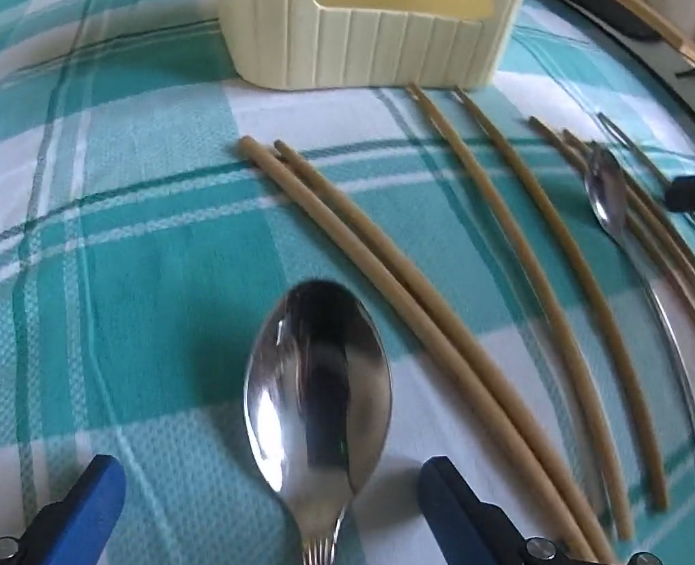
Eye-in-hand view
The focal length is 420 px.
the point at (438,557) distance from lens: 10.1 centimetres
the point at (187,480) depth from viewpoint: 10.2 centimetres
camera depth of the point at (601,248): 18.2 centimetres
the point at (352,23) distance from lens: 17.7 centimetres
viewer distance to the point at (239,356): 12.5 centimetres
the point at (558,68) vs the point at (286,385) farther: the point at (558,68)
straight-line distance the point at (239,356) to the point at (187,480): 4.1 centimetres
